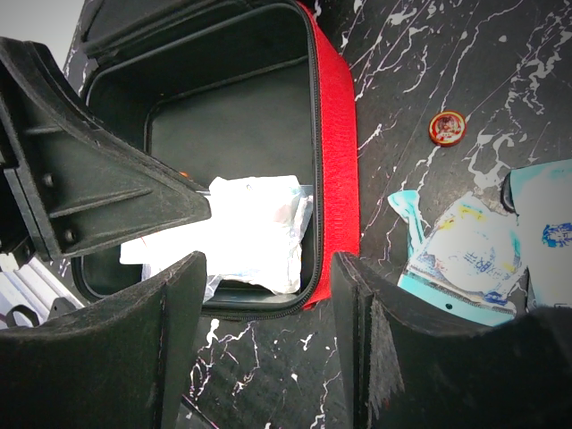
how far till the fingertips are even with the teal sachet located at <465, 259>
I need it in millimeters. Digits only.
46

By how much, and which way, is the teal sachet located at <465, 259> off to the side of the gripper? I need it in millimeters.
right by 131

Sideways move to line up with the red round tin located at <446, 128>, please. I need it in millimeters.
right by 129

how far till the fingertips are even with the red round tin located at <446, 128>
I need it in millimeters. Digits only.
132

